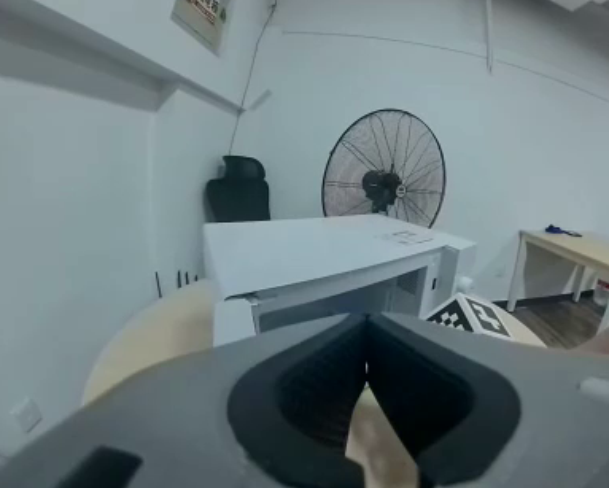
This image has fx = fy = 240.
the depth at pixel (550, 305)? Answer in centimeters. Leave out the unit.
157.9
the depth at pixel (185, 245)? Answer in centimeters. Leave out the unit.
126.7
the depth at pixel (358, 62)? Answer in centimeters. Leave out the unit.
137.6
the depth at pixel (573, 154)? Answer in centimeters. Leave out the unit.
119.0
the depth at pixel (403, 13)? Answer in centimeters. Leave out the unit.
117.9
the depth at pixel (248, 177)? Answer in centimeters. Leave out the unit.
152.4
